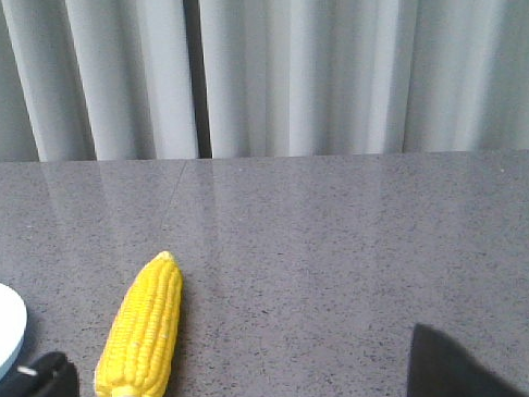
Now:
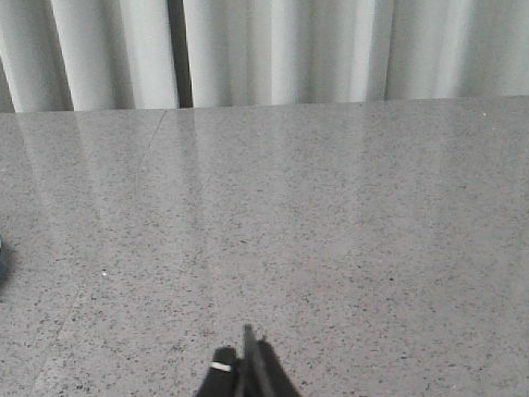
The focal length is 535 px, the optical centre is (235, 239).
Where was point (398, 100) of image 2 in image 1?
[416, 153]
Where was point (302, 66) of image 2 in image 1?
[320, 119]
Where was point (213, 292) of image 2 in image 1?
[236, 369]
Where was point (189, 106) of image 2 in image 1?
[209, 156]
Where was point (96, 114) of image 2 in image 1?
[118, 165]
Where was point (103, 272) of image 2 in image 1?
hidden
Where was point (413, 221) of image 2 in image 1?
[433, 292]
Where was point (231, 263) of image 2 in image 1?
[253, 337]
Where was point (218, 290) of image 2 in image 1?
[241, 368]
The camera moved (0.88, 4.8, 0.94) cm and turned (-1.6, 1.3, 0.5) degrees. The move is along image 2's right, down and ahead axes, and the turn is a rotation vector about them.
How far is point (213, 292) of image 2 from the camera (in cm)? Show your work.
Same point in image 1: (236, 369)
Lens distortion: small
With the camera's turn undone = (236, 369) rotated by (1.6, -1.3, -0.5) degrees = (225, 353)
Disparity in y = 353 - 292 = 61 px
Pixels from centre = 353 - 239 = 114 px
Depth = (focal length × move down - pixels from centre × move ahead) / disparity = (535 × 4.8 - 114 × 0.94) / 61 = (2568 - 107.16) / 61 = 2460.84 / 61 = 40.3 cm
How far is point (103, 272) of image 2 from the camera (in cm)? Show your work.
Same point in image 1: hidden, so can't triangulate
Estimated depth ≈ 42.8 cm
